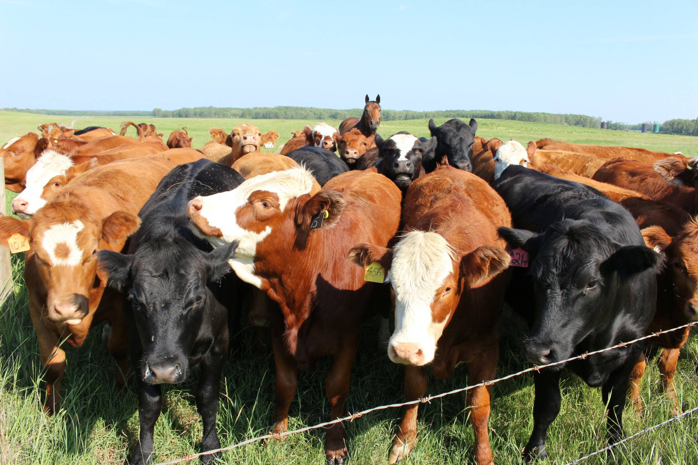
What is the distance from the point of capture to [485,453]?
3.79 meters

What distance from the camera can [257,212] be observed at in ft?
12.5

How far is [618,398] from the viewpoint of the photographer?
379 centimetres

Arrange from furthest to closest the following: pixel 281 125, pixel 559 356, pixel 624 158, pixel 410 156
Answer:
pixel 281 125, pixel 624 158, pixel 410 156, pixel 559 356

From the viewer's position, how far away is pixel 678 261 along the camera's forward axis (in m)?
4.07

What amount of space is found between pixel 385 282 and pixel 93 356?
3009 mm

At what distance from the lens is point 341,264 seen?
418 cm

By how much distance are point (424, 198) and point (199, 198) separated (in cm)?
228

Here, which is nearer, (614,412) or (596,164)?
(614,412)

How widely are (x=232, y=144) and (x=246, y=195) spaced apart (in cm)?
828

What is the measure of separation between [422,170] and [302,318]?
407 cm

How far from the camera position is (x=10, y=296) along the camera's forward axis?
5.22m

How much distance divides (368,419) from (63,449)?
2255mm

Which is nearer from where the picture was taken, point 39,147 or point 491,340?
point 491,340

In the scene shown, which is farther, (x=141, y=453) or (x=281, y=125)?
(x=281, y=125)

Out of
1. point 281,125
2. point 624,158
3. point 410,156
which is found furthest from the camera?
point 281,125

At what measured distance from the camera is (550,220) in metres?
4.71

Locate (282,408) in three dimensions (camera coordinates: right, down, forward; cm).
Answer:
(-54, 143, 412)

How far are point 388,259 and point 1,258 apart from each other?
12.8 feet

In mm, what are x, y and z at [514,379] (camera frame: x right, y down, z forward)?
(1538, 1360, 4719)

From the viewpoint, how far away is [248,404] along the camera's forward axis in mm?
4492

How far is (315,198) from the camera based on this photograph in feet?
12.5

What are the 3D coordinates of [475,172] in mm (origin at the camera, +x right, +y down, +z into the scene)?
(2669, -1275, 10727)
